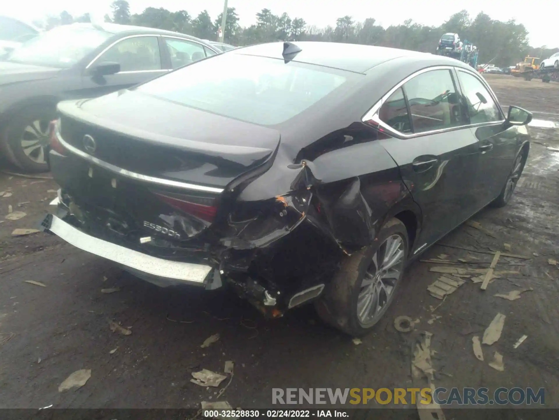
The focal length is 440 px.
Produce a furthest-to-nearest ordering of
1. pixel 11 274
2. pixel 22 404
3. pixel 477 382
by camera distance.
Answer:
pixel 11 274 > pixel 477 382 > pixel 22 404

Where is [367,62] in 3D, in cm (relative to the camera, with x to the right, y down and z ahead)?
(62, -103, 308)

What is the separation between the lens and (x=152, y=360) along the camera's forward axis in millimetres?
2570

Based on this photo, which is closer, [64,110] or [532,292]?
[64,110]

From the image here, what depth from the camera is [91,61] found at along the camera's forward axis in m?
5.56

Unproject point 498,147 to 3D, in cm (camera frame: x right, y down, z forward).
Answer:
(210, -60, 424)

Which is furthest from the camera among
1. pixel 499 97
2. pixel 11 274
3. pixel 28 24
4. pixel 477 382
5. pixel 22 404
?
pixel 499 97

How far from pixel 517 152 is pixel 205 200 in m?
4.23

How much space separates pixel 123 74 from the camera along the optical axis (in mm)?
5867

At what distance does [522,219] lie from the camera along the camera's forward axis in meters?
5.23

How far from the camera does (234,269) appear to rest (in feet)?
7.02

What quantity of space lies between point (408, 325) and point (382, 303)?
0.26 m

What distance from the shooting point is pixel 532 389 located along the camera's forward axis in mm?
2662

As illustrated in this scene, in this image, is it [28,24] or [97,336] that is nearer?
[97,336]

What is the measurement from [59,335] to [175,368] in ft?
2.58

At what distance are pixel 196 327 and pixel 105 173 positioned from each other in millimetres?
1147

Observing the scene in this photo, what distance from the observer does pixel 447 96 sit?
3557 mm

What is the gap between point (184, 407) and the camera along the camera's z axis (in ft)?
7.51

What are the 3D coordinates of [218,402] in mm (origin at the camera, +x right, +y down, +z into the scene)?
(-325, 1017, 2342)

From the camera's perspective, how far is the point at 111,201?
2445mm

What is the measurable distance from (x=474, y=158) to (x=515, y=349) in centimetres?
157

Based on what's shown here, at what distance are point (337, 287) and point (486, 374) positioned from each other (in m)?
1.09
